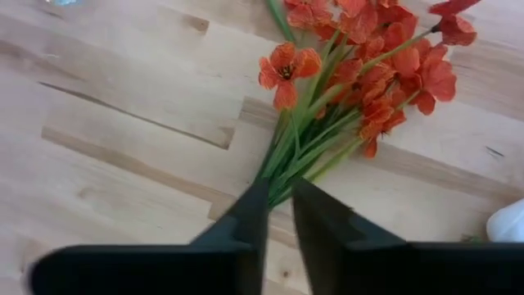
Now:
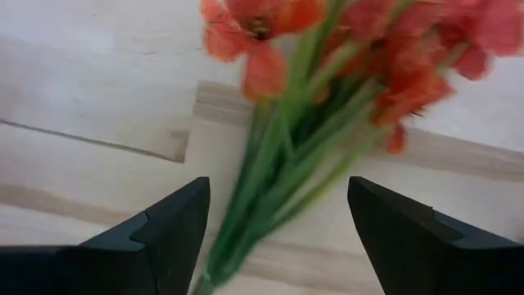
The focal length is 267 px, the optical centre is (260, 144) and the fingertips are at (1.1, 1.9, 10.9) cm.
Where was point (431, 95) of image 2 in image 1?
[392, 121]
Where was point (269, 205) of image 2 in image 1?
[280, 184]
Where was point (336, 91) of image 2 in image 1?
[331, 112]
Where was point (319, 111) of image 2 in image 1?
[320, 124]
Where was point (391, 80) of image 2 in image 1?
[364, 109]
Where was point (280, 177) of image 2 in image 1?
[290, 165]
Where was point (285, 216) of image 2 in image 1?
[289, 194]
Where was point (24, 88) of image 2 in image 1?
[135, 90]
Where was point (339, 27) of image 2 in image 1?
[334, 74]
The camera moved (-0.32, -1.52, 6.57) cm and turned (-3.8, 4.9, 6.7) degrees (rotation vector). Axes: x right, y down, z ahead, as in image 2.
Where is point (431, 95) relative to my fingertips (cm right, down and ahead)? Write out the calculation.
In image 1: (392, 121)
Lens distortion: small
Without the rotation = (392, 121) rotated by (3.8, -4.9, -6.7) degrees = (361, 91)
Shift in x = 361 - 431 = -70 px
Pixels from centre = 361 - 260 = 101 px
Depth = (focal length * move right - pixels from centre * move ahead) / shift = (267 * (-0.32) - 101 * 6.57) / (-70) = (-85.44 - 663.57) / (-70) = -749.01 / (-70) = 10.7 cm
Right of the camera = (x - centre x) * depth / focal length = (431 - 260) * 10.7 / 267 = 6.9 cm
Down from the camera = (y - centre y) * depth / focal length = (95 - 144) * 10.7 / 267 = -2.0 cm
From the fingertips = (right, down, depth) - fingertips = (6.9, -2.0, 10.7) - (1.1, 1.9, 10.9) = (5.8, -3.9, -0.2) cm
Between the fingers? no
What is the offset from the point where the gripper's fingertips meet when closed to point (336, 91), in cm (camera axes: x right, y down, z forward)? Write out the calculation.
In image 1: (331, 112)
Lens distortion: small
Without the rotation = (331, 112) rotated by (3.8, -4.9, -6.7) degrees = (303, 88)
Shift in x = 303 - 336 = -33 px
Pixels from centre = 303 - 260 = 43 px
Depth = (focal length * move right - pixels from centre * move ahead) / shift = (267 * (-0.32) - 43 * 6.57) / (-33) = (-85.44 - 282.51) / (-33) = -367.95 / (-33) = 11.2 cm
Right of the camera = (x - centre x) * depth / focal length = (336 - 260) * 11.2 / 267 = 3.2 cm
Down from the camera = (y - centre y) * depth / focal length = (91 - 144) * 11.2 / 267 = -2.2 cm
From the fingertips = (right, down, depth) - fingertips = (3.2, -2.2, 11.2) - (1.1, 1.9, 10.9) = (2.1, -4.1, 0.3) cm
Between the fingers? no
